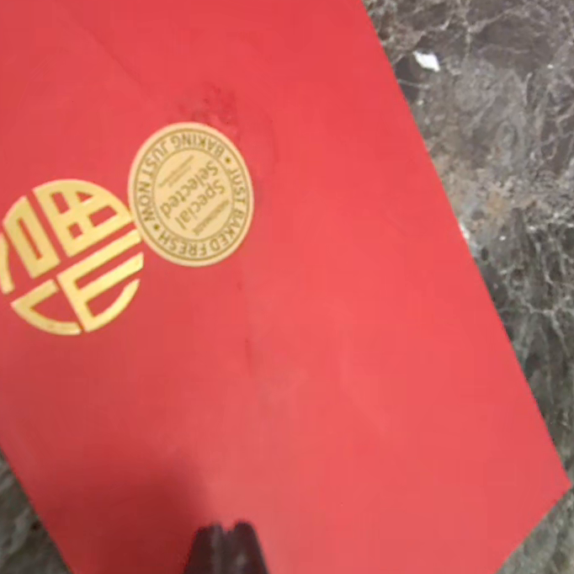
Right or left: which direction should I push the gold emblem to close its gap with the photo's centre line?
Right

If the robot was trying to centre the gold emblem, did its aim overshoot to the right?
Yes

